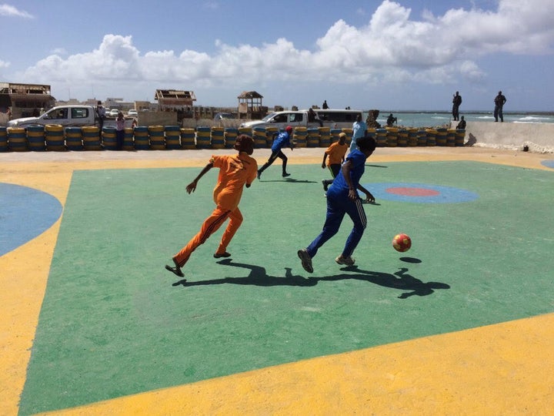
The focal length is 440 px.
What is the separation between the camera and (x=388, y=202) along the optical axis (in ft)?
33.1

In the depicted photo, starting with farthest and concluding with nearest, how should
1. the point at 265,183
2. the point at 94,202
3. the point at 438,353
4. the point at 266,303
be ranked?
the point at 265,183, the point at 94,202, the point at 266,303, the point at 438,353

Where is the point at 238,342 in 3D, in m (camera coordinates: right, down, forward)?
(-0.34, 1.21, 3.99)

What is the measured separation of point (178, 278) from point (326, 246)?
247 cm

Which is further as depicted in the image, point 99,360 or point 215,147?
point 215,147

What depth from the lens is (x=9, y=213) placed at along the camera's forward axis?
8.55 meters

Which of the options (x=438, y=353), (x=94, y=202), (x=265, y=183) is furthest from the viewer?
(x=265, y=183)

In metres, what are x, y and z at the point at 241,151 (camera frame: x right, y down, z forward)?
(-0.44, -0.72, 5.61)

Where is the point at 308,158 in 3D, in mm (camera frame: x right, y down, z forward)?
(1394, -2167, 19312)

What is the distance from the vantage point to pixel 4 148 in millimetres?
18469

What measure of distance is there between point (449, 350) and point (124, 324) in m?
3.04

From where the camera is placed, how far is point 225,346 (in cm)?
393

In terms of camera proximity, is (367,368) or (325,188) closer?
(367,368)

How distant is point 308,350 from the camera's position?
12.7 ft

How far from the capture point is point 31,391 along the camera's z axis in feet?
10.7

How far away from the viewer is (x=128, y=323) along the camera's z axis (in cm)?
430

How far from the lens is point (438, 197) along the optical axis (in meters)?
10.8

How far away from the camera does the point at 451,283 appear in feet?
17.8

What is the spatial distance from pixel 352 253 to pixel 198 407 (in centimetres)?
370

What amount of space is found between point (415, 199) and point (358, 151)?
17.9 ft

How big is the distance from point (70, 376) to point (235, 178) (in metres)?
2.92

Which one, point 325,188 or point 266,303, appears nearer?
point 266,303

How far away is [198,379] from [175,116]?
3569 centimetres
